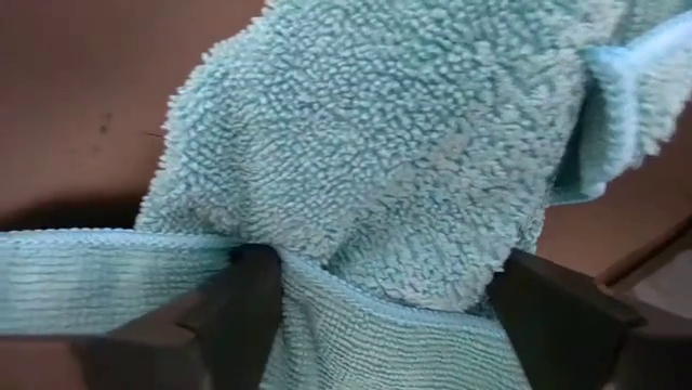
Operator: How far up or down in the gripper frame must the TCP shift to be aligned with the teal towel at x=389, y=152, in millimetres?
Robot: Up by 38 millimeters
